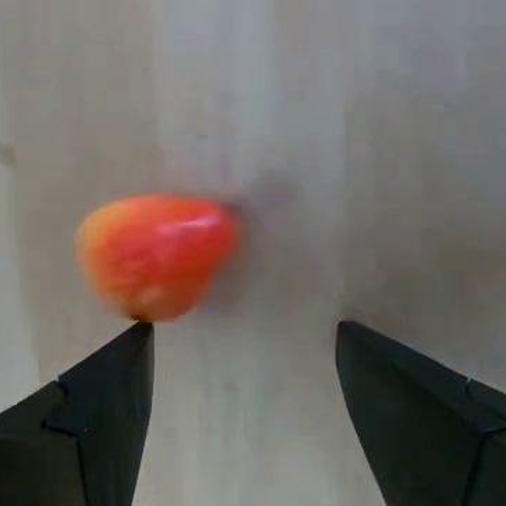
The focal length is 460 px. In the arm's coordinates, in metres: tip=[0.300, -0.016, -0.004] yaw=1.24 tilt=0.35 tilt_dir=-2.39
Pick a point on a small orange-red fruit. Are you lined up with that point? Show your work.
Small orange-red fruit: pixel (156, 256)
Spot straight below the gripper: (251, 322)
Offset right in the image ≈ -0.016 m
Offset up in the image ≈ 0.021 m
Image right, in the arm's axes = (cos(yaw), sin(yaw)) = (cos(1.24), sin(1.24)) = (0.325, 0.946)
Image up, in the arm's axes = (-sin(yaw), cos(yaw)) = (-0.946, 0.325)
Move = offset right × image right + offset up × image up = -0.016 × (0.325, 0.946) + 0.021 × (-0.946, 0.325) = (-0.025, -0.008) m
Target = tip + move = (0.300, -0.016) + (-0.025, -0.008) = (0.275, -0.024) m
Length of the move = √((-0.025)² + (-0.008)²) = 0.026 m
Lined up (within 0.02 m)? 0.026 ≥ 0.02, so no
